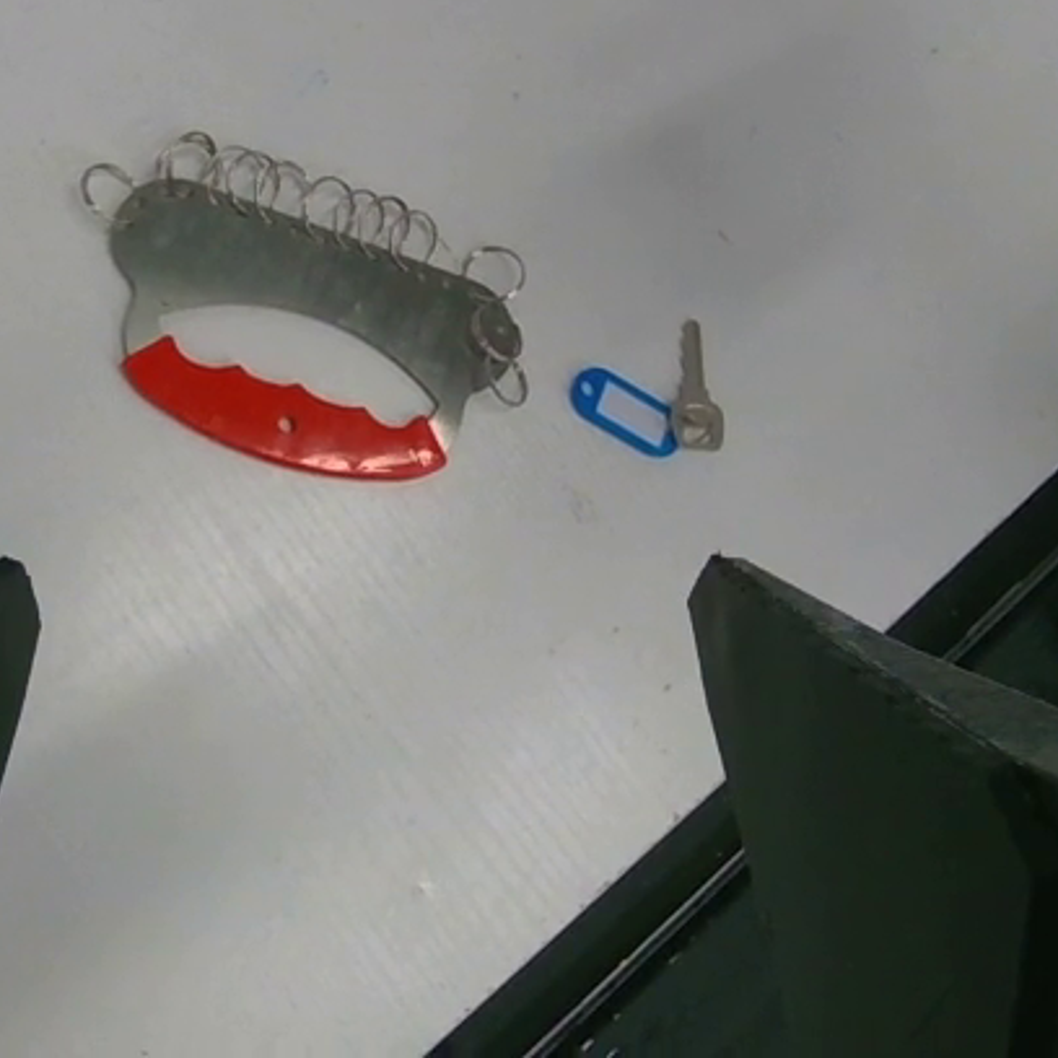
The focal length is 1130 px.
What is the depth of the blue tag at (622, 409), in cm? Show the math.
Real span: about 4.5 cm
Endpoints: (575, 383), (674, 439)
Apparent span = sqrt((674 - 575)^2 + (439 - 383)^2) = 114 px
Depth = focal length * real span / apparent span = 1130 * 4.5 / 114 = 44.6 cm
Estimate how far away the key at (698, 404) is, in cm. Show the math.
Real span: about 4.9 cm
Endpoints: (698, 325), (698, 447)
Apparent span = 447 - 325 = 122 px
Depth = focal length * real span / apparent span = 1130 * 4.9 / 122 = 45.4 cm
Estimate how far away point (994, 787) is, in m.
0.078
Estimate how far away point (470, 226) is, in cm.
42.9
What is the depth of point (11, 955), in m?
0.344
